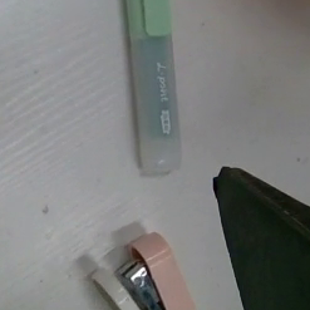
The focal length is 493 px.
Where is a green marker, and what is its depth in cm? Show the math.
Pixel: (153, 62)
Opposite edges: (129, 66), (173, 62)
Size in pixels = √((173 − 129)² + (66 − 62)²) = 44 px
True size ≈ 2.4 cm
Depth = focal length × true size / size in pixels = 493 × 2.4 / 44 = 26.9 cm
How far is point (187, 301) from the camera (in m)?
0.261
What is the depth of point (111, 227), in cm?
27.0
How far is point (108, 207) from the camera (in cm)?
26.9
